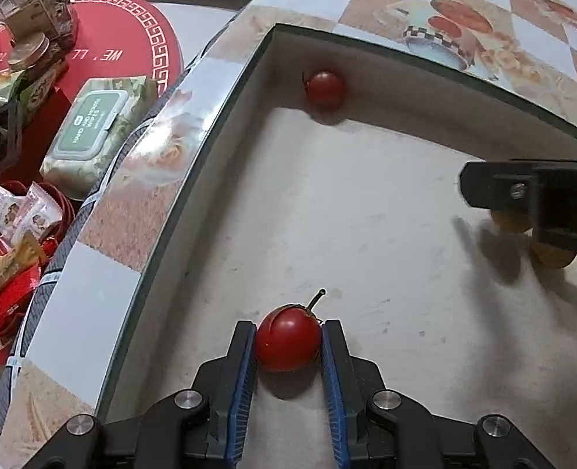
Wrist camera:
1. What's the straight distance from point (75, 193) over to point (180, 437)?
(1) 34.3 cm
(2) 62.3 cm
(1) 34.3 cm
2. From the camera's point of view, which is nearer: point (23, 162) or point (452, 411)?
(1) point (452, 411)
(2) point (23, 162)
(1) point (452, 411)
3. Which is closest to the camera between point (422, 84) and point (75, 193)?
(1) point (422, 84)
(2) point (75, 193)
(1) point (422, 84)
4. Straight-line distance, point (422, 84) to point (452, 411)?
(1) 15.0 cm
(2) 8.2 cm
(1) 15.0 cm
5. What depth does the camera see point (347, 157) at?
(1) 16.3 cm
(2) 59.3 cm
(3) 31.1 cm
(1) 16.3 cm
